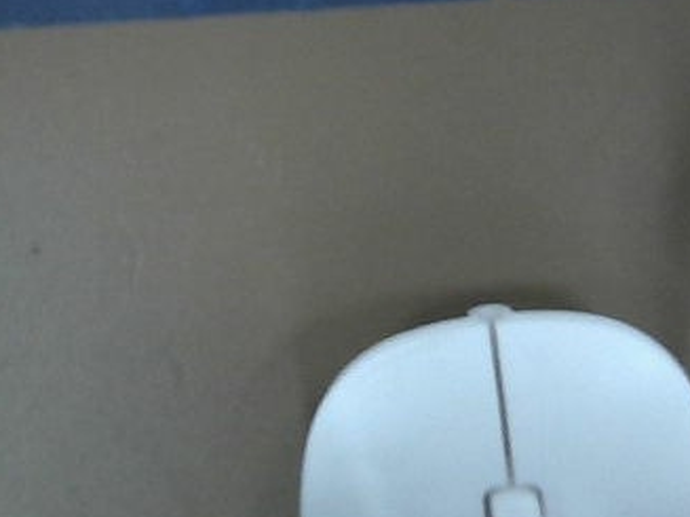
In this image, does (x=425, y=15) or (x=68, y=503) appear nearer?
(x=425, y=15)

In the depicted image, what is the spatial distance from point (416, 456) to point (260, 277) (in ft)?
0.112

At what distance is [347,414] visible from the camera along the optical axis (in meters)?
0.128

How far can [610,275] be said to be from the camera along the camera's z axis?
0.137m

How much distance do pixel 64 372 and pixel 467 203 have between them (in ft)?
0.206

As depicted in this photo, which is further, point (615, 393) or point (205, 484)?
point (205, 484)

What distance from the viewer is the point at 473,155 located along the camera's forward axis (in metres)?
0.134

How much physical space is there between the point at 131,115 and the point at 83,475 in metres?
0.055

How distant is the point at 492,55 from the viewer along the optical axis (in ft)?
0.427

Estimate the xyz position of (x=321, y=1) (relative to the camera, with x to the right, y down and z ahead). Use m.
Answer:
(-0.003, -0.034, 0.130)

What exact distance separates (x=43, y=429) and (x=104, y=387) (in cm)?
1.1

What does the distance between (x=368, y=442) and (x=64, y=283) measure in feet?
0.162

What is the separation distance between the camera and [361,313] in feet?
0.463

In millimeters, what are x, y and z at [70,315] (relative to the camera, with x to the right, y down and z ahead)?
(-39, 8, 144)

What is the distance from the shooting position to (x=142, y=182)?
138mm

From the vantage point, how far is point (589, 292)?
5.43 inches

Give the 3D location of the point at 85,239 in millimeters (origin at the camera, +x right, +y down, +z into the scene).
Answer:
(-36, -3, 141)

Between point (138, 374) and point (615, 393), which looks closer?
point (615, 393)

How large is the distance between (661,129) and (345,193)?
0.045 metres

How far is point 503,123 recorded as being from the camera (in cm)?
13.3

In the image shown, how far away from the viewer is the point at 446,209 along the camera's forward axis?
136 millimetres
